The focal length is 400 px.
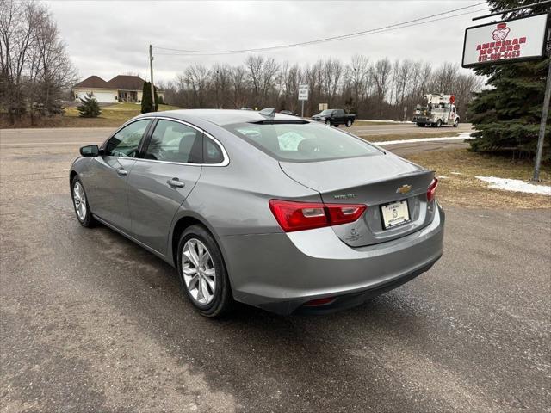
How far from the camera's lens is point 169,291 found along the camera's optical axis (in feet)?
11.5

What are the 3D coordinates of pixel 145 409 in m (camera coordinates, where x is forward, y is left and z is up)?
(2.15, 0.70, -1.09)

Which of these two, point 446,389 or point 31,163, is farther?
point 31,163

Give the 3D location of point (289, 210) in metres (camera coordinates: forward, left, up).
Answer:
(2.38, -0.09, -0.02)

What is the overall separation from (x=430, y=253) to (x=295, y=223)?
119 cm

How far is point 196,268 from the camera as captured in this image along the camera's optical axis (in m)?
3.06

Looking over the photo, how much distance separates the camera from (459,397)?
2.29m

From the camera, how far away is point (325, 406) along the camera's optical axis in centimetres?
220

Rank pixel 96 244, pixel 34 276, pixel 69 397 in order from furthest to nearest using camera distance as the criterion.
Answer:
1. pixel 96 244
2. pixel 34 276
3. pixel 69 397

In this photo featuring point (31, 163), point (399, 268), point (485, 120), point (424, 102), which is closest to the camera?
point (399, 268)

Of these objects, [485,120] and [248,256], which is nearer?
[248,256]

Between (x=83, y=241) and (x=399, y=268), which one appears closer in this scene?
(x=399, y=268)

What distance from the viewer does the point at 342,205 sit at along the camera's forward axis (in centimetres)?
243

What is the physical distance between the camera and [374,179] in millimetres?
2645

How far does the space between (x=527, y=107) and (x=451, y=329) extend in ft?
39.3

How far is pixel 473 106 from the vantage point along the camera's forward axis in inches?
555

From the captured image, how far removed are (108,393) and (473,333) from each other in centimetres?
252

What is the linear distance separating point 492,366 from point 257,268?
64.9 inches

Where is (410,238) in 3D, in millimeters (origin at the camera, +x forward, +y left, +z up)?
(2781, -941, -226)

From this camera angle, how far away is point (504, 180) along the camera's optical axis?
10.0 m

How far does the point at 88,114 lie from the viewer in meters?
38.3

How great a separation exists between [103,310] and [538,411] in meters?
2.99

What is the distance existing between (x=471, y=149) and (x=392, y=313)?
14.0 m
